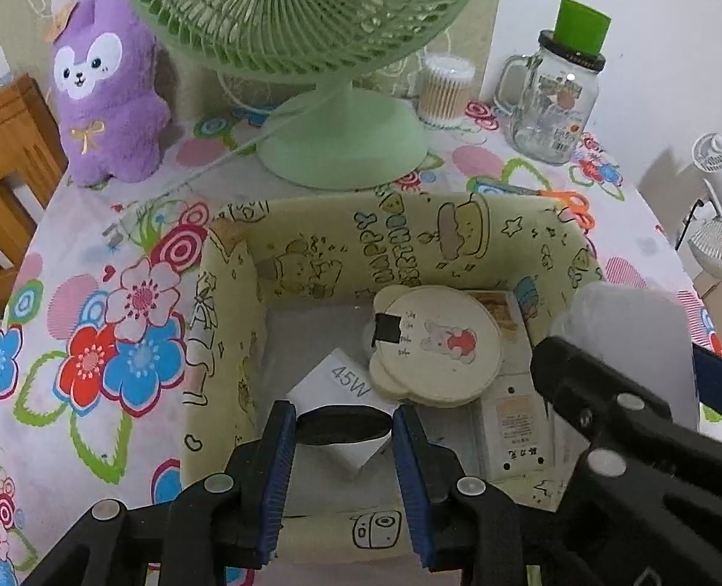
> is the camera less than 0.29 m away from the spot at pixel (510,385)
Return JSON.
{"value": true}
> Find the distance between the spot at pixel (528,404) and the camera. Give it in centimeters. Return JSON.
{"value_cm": 20.1}
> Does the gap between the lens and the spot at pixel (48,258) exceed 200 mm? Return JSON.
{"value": true}
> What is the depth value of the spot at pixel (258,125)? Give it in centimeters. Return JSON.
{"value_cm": 39.1}
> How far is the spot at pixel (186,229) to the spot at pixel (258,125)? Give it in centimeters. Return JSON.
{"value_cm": 16.5}
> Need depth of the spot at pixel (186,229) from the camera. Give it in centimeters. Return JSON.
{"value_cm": 30.3}
